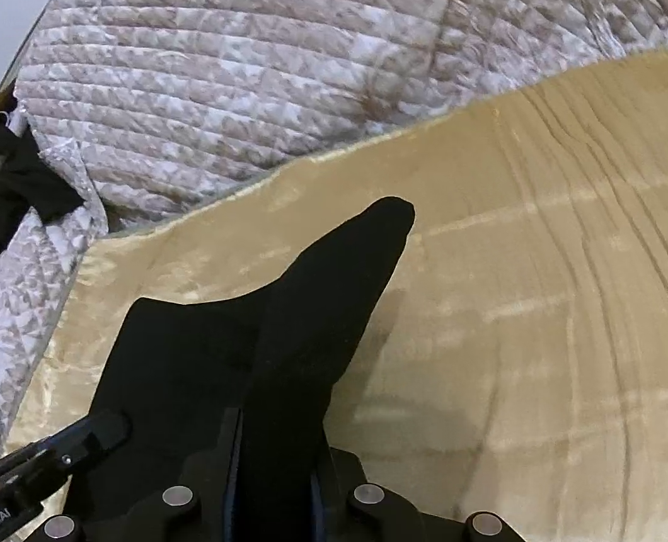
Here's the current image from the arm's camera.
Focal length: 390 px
Find the depth of pixel column 363, row 33.
Answer: 35.2 cm
Length of the straight line joining pixel column 89, row 306 and pixel column 10, row 395?
Answer: 17.5 cm
Where along the depth axis is pixel column 217, row 104, counting from the camera?
Answer: 44.3 cm
Give the depth of pixel column 311, row 76 relative to the camera.
Answer: 40.1 cm
Could you check if pixel column 89, row 306 is closer to the camera than 70 cm? Reply YES or NO.
Answer: YES
how much further back is pixel column 10, row 395 compared to pixel column 392, row 338
Answer: 15.6 cm
